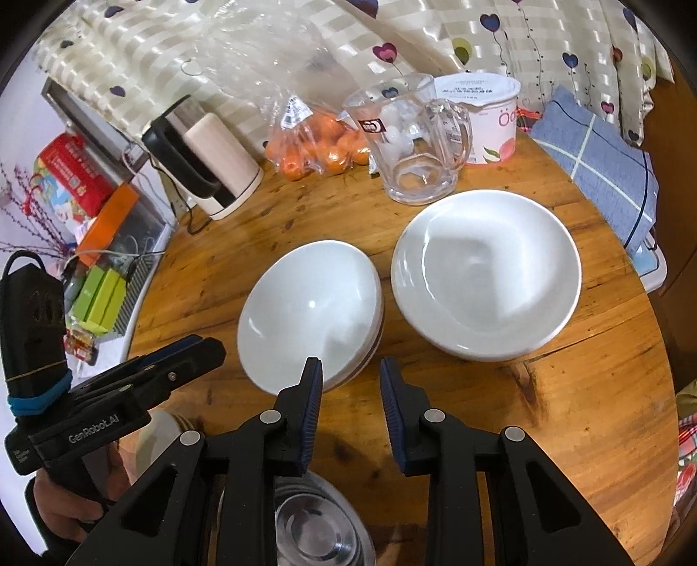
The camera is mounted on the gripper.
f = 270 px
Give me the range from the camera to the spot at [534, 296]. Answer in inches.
5.6 inches from the camera.
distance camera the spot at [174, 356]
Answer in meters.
Roughly 0.130 meters.
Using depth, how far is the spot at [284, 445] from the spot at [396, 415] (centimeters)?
Best guess: 3.8 centimeters.
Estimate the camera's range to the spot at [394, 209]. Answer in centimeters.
Estimated at 26.7 centimeters.
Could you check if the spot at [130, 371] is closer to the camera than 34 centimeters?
Yes
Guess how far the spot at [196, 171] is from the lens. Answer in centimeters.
The spot at [196, 171] sits about 33.1 centimeters away.
